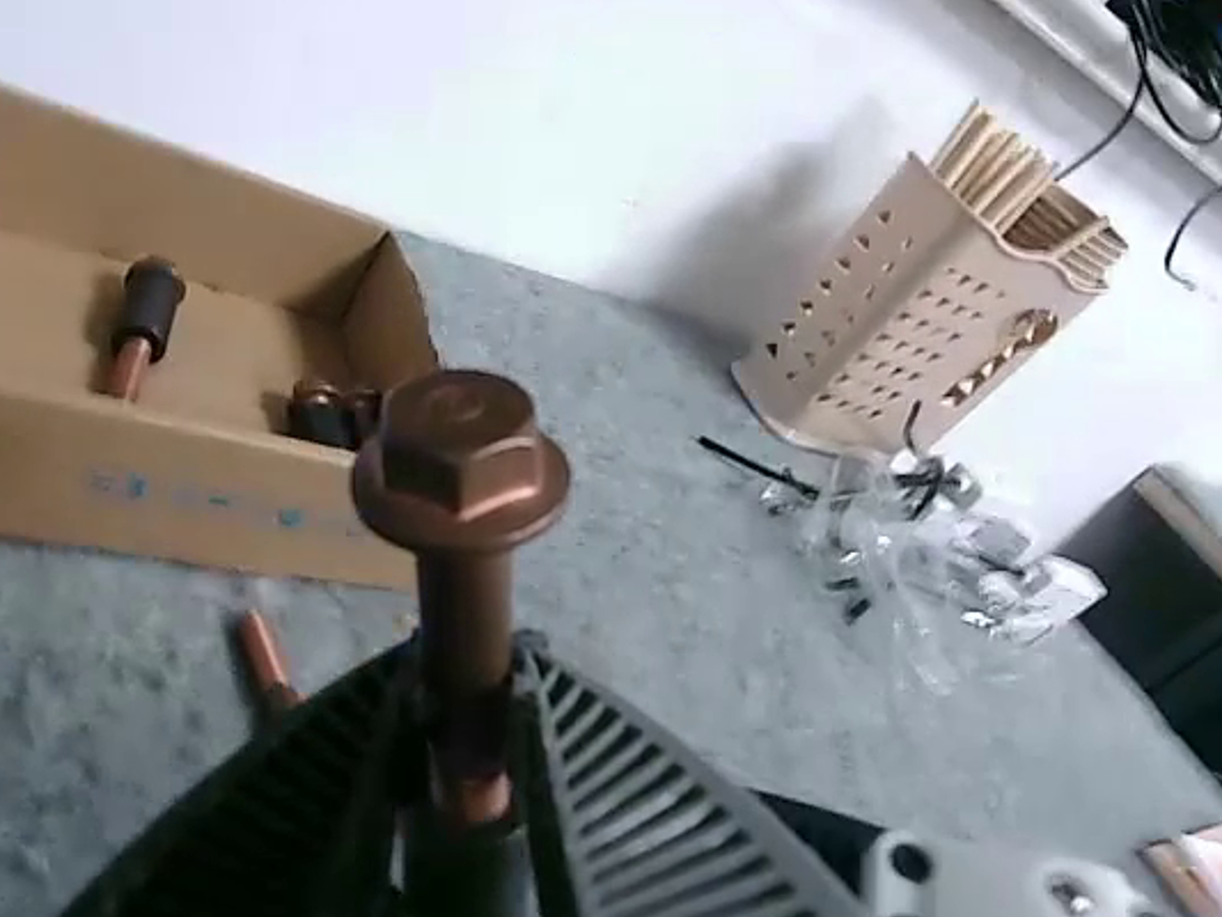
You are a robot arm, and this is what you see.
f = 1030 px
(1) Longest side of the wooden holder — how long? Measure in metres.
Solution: 0.207 m
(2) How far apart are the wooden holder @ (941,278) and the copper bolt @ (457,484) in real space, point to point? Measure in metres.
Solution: 0.520 m
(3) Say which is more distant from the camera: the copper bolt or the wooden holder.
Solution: the wooden holder
